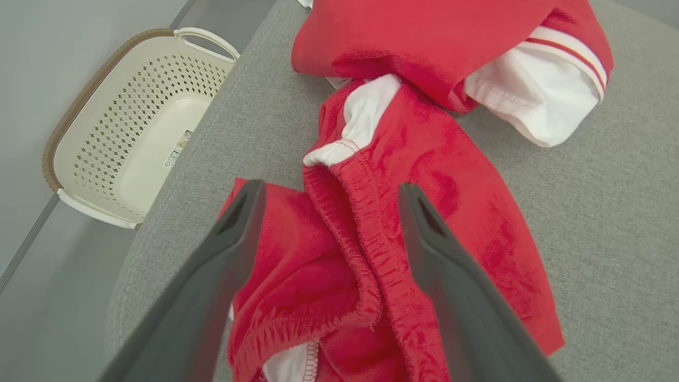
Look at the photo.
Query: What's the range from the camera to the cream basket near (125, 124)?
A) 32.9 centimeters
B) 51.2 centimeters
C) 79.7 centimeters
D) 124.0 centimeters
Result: B
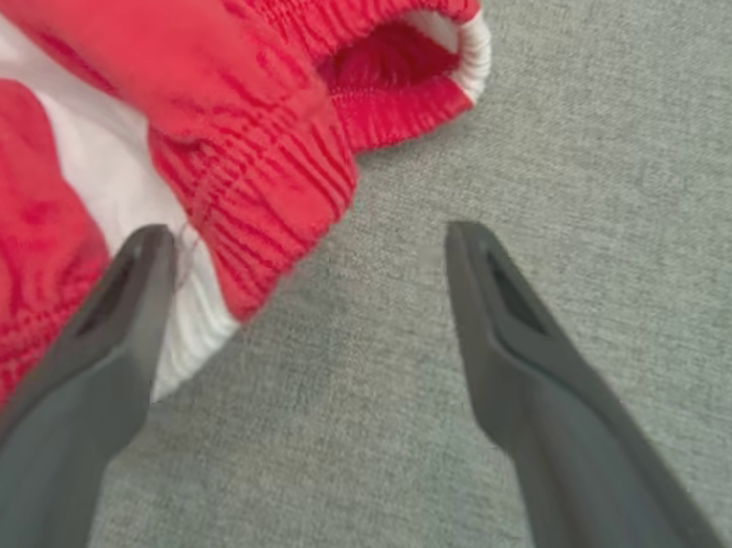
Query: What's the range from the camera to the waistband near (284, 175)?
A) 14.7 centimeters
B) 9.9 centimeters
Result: B
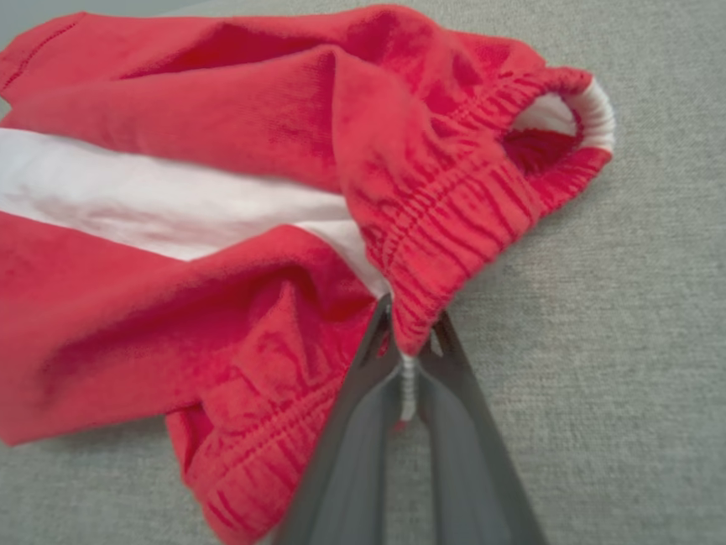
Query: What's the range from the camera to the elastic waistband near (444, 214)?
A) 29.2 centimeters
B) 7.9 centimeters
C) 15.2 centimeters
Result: B
